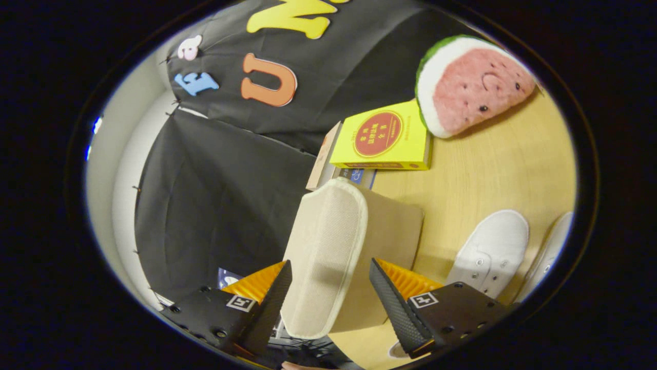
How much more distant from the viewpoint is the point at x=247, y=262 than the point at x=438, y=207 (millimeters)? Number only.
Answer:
715
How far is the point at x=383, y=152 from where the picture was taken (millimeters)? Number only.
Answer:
315
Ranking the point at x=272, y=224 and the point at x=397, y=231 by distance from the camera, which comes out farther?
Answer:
point at x=272, y=224
